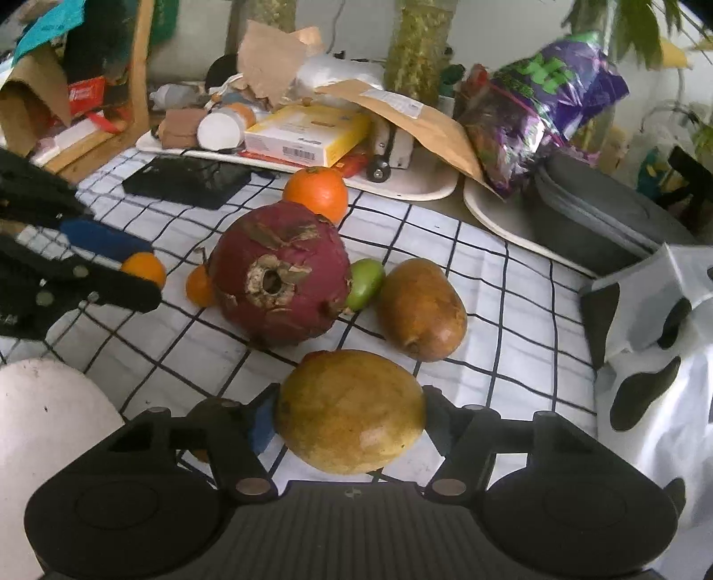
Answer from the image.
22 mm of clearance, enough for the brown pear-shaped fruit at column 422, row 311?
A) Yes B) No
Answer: B
